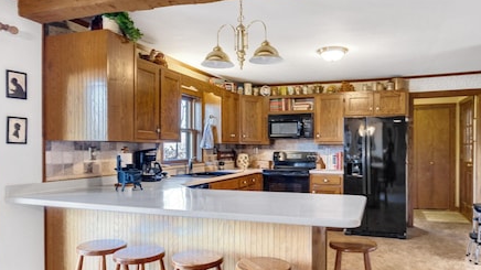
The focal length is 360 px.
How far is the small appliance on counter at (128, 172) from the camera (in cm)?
291.2
